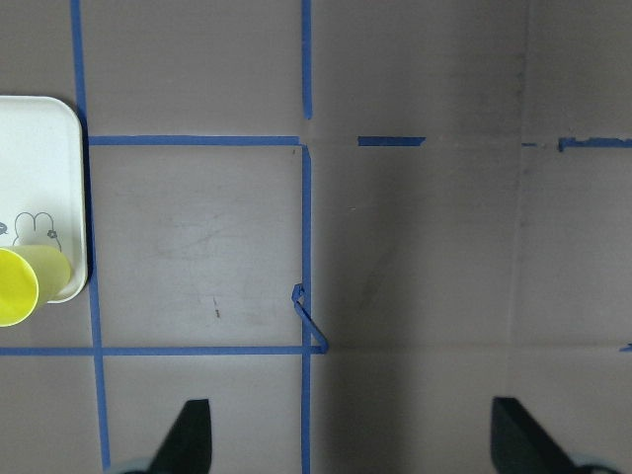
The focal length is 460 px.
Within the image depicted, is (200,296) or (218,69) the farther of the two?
(200,296)

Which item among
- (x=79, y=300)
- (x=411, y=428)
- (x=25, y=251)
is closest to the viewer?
(x=25, y=251)

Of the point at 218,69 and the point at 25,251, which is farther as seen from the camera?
the point at 218,69

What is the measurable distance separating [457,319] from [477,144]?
201 mm

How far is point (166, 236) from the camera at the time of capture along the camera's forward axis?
509 millimetres

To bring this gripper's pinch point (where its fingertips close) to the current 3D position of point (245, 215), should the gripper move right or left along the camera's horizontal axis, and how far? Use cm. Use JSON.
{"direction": "left", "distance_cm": 9.5}

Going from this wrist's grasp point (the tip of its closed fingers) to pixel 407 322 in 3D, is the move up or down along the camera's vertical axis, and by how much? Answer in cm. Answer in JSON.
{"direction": "down", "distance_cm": 4.2}

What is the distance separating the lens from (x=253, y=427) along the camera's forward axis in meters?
0.55

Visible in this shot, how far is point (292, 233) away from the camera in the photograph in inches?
20.17

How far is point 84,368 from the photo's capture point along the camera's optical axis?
528mm

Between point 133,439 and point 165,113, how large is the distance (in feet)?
1.26

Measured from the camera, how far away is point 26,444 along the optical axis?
0.54m

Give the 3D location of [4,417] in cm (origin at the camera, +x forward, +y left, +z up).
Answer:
(53.4, 37.2, -21.3)

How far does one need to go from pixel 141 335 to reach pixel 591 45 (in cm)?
59.3

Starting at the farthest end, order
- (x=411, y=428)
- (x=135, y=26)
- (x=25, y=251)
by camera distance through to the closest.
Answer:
(x=411, y=428) > (x=135, y=26) > (x=25, y=251)

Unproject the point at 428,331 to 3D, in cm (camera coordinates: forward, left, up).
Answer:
(53.4, -12.6, -11.1)

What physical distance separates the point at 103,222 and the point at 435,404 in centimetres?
43.9

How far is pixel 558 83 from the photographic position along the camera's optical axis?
0.50m

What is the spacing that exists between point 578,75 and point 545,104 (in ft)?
0.15

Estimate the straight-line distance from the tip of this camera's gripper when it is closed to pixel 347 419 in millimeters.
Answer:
419

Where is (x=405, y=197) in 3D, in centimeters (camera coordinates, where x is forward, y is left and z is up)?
(51.0, -9.5, 4.3)

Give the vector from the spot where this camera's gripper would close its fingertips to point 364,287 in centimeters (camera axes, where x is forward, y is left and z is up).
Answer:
(36.4, -3.9, -0.1)

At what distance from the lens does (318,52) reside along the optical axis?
48.4 centimetres

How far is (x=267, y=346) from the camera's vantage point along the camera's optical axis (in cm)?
53.1

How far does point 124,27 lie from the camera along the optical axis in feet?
1.56

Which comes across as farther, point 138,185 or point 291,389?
point 291,389
